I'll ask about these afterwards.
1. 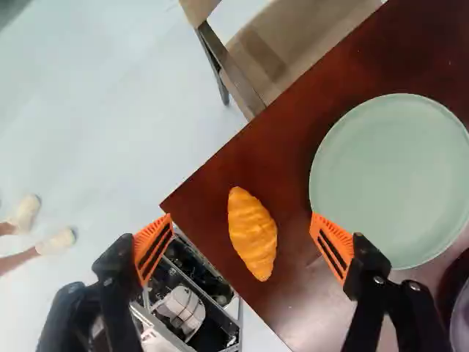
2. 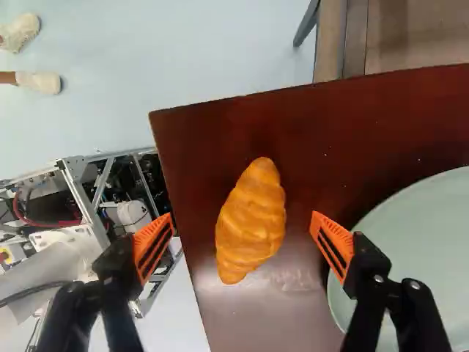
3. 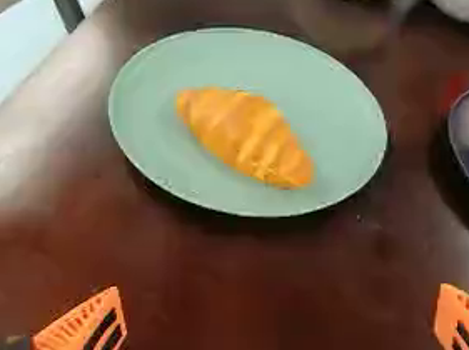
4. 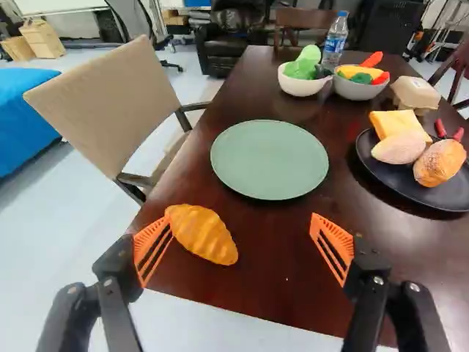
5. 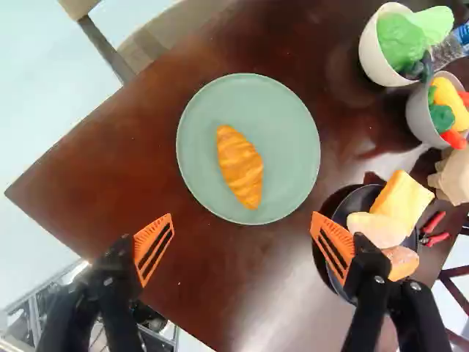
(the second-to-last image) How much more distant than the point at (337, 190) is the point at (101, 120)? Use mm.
125 mm more distance.

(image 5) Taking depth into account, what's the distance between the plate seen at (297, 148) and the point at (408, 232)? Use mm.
Roughly 288 mm in a straight line.

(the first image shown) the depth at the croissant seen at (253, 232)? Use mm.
Depth: 237 mm.

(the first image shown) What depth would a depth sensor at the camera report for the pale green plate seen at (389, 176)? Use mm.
The depth is 261 mm.

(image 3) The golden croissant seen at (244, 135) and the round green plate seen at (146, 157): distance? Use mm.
83 mm

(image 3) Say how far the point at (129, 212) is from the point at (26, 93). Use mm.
It's about 167 mm.

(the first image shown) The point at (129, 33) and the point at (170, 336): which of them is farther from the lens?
It's the point at (129, 33).

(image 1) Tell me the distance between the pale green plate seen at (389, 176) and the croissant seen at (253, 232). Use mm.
They're about 221 mm apart.

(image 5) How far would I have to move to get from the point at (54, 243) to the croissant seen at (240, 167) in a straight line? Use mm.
Somewhere around 1094 mm.

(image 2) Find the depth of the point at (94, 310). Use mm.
103 mm or so.

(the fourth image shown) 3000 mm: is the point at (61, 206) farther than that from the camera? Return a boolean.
false

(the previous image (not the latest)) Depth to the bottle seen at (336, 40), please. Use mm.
579 mm or so.

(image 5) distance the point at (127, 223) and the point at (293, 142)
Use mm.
It's about 311 mm.

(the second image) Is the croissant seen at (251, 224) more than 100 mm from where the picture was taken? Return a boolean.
true

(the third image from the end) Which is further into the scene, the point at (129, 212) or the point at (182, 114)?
The more distant is the point at (182, 114).

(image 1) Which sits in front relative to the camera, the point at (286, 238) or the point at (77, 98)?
Closer: the point at (286, 238)

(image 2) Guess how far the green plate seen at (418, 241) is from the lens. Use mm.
About 176 mm.

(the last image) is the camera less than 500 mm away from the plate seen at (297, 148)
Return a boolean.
true

